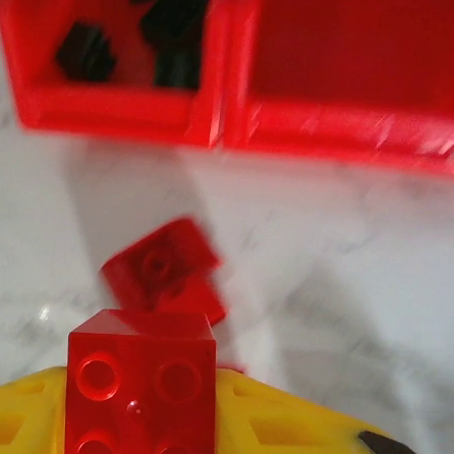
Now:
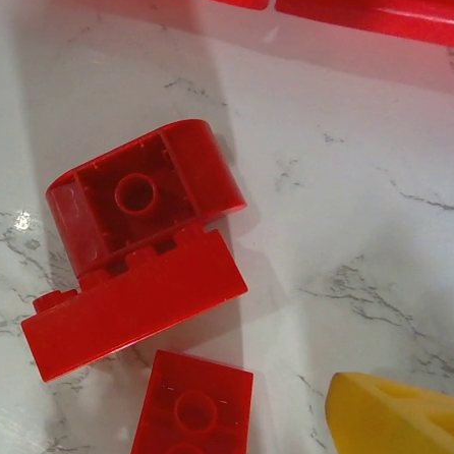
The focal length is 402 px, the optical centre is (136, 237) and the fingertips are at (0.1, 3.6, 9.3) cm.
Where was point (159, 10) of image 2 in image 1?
[154, 151]
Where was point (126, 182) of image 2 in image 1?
[149, 257]
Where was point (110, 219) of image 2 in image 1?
[142, 280]
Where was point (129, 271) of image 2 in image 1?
[157, 307]
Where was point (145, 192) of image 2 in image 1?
[161, 262]
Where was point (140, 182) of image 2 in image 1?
[158, 256]
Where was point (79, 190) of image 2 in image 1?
[123, 264]
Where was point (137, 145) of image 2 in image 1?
[153, 234]
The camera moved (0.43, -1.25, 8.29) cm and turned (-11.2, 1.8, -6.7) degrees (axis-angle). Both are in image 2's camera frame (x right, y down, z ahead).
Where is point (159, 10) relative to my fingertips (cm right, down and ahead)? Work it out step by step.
Same point in image 1: (154, 151)
Lens distortion: small
Without the rotation = (154, 151) rotated by (11.2, -1.8, 6.7) degrees = (157, 67)
Parallax in y = 67 − 10 = 57 px
Pixels from centre = 67 − 237 = -170 px
Depth = (focal length × move down − pixels from centre × move ahead) / parallax = (402 × (-1.25) − (-170) × 8.29) / 57 = (-502.5 − (-1409.3)) / 57 = 906.8 / 57 = 15.9 cm
Right of the camera = (x − centre x) × depth / focal length = (159 − 136) × 15.9 / 402 = 0.9 cm
Down from the camera = (y − centre y) × depth / focal length = (10 − 237) × 15.9 / 402 = -9.0 cm
Offset = (right, down, depth) − fingertips = (0.9, -9.0, 15.9) − (0.1, 3.6, 9.3) = (0.8, -12.6, 6.6) cm
Between the fingers? no
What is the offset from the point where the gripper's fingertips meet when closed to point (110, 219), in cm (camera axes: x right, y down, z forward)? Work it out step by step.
Same point in image 1: (142, 280)
Lens distortion: small
Without the rotation = (142, 280) rotated by (11.2, -1.8, 6.7) degrees = (129, 201)
Parallax in x = 129 − 110 = 19 px
Pixels from centre = 129 − 136 = -7 px
Depth = (focal length × move right − pixels from centre × move ahead) / parallax = (402 × 0.43 − (-7) × 8.29) / 19 = (172.86 − (-58.03)) / 19 = 230.89 / 19 = 12.2 cm
Right of the camera = (x − centre x) × depth / focal length = (110 − 136) × 12.2 / 402 = -0.8 cm
Down from the camera = (y − centre y) × depth / focal length = (219 − 237) × 12.2 / 402 = -0.5 cm
Offset = (right, down, depth) − fingertips = (-0.8, -0.5, 12.2) − (0.1, 3.6, 9.3) = (-0.9, -4.1, 2.9) cm
Between the fingers? no
